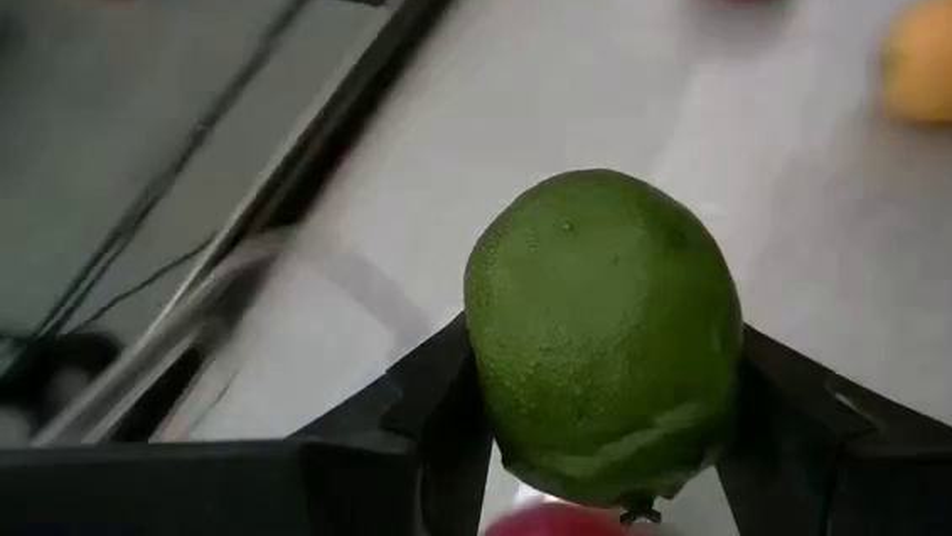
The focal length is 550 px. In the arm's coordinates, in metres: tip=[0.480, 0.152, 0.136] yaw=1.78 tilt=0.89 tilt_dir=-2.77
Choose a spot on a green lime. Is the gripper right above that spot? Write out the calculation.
Green lime: at (602, 326)
Where the gripper would land: (594, 332)
Offset right in the image ≈ 0.005 m
Offset up in the image ≈ -0.011 m
Image right, in the arm's axes = (cos(yaw), sin(yaw)) = (cos(1.78), sin(1.78)) = (-0.208, 0.978)
Image up, in the arm's axes = (-sin(yaw), cos(yaw)) = (-0.978, -0.208)
Move = offset right · image right + offset up · image up = 0.005 · (-0.208, 0.978) + (-0.011) · (-0.978, -0.208) = (0.010, 0.007) m
Target = tip + move = (0.480, 0.152) + (0.010, 0.007) = (0.490, 0.159) m
Distance to move = √(0.010² + 0.007²) = 0.012 m
Lined up (within 0.02 m)? 0.012 < 0.02, so yes
